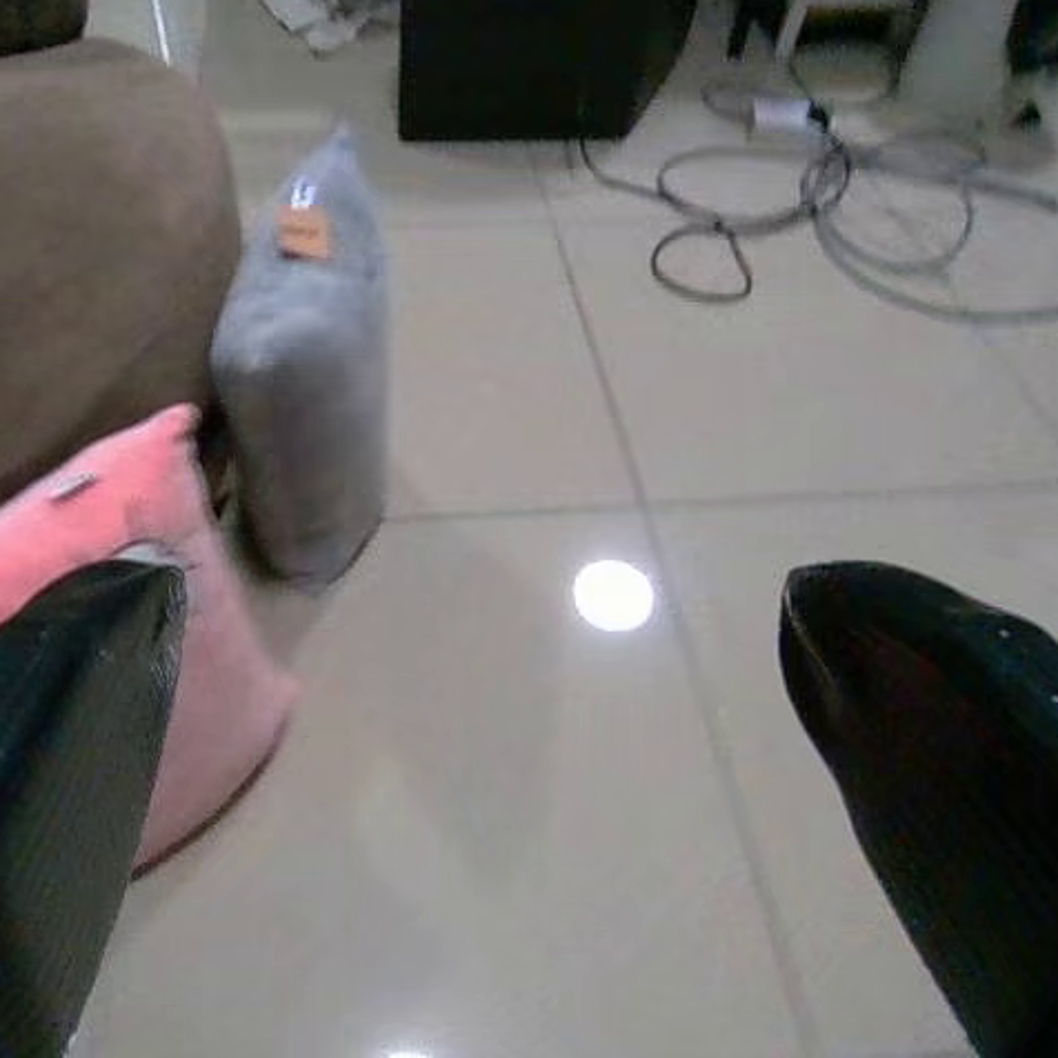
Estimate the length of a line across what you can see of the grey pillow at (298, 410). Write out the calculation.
True size ≈ 40.0 cm
Edge pixels: (298, 163), (298, 583)
Size in the image = 583 - 163 = 420 px
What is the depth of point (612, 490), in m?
1.022
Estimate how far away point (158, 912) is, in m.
0.742
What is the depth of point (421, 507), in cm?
100.0
